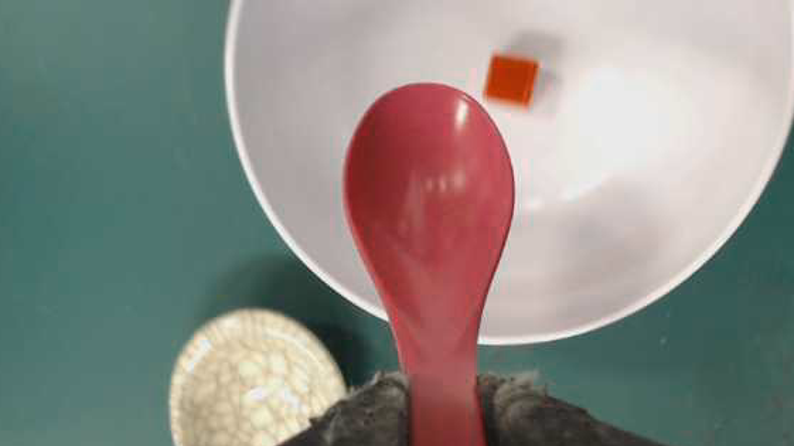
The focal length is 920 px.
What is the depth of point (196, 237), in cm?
33.6
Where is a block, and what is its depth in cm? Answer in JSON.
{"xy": [513, 78], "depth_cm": 29.2}
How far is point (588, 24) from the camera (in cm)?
29.7
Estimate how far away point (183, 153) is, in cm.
33.3
